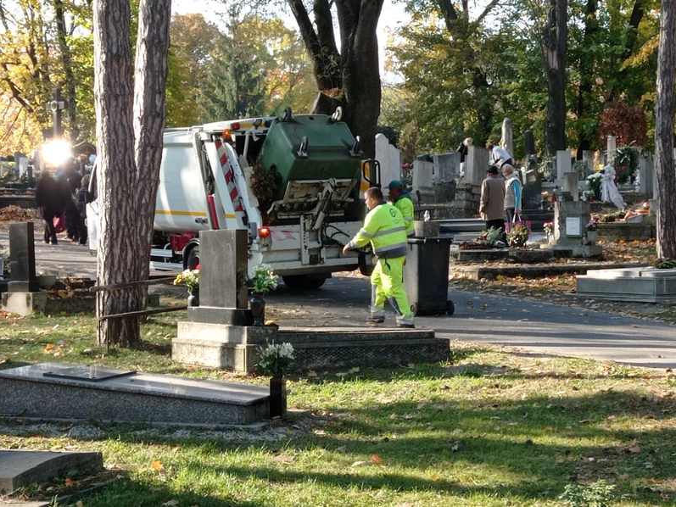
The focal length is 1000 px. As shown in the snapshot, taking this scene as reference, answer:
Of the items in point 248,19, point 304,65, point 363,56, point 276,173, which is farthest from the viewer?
point 304,65

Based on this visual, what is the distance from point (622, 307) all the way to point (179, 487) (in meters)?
10.9

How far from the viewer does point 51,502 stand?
5.27 metres

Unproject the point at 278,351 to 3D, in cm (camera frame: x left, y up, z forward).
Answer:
(47, -78, 796)

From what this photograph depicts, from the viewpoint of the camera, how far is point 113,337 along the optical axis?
36.9 feet

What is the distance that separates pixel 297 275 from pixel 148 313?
20.9ft

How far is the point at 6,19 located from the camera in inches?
1710

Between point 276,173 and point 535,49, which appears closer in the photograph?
point 276,173

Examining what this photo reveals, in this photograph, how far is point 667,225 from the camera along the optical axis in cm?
1914

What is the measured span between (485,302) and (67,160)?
1909cm

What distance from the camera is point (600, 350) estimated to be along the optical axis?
11267 mm

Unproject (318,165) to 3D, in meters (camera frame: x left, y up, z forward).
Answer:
(0.31, 1.41, 16.11)

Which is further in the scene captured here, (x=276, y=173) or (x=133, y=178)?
(x=276, y=173)

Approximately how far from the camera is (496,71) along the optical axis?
166 feet

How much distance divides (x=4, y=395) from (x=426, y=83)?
42.7 metres

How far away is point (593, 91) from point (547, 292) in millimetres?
35511

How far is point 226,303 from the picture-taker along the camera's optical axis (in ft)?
32.8

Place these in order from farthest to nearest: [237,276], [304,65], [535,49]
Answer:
[304,65] → [535,49] → [237,276]

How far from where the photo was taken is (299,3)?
21.3 meters

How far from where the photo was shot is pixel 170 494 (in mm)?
5703

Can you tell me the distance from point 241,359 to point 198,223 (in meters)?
7.62

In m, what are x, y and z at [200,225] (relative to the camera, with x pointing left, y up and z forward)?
(2.34, 0.47, 17.05)

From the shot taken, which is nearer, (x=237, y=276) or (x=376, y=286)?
(x=237, y=276)
